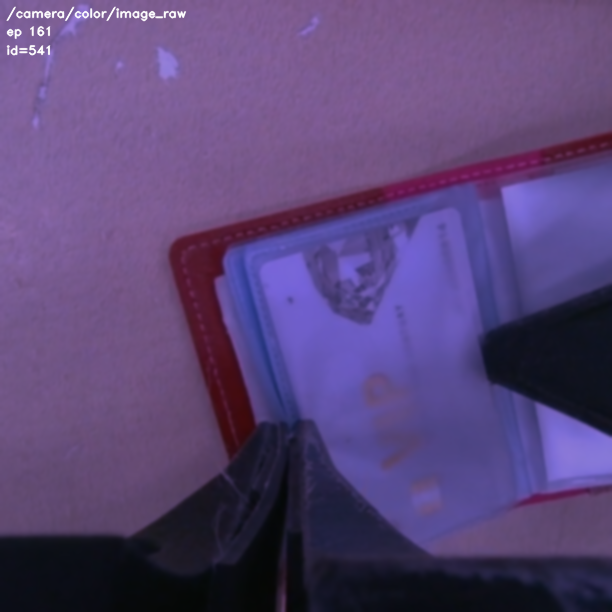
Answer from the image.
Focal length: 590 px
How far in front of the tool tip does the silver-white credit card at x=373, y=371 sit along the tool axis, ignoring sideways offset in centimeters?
1.5 centimetres.
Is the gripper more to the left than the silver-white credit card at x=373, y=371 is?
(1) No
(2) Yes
2
